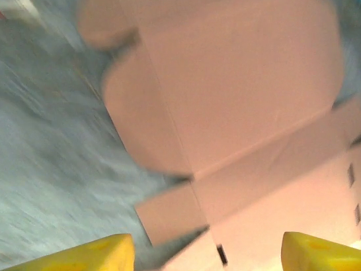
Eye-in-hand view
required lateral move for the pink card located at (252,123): right
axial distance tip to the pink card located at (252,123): 12.1 cm
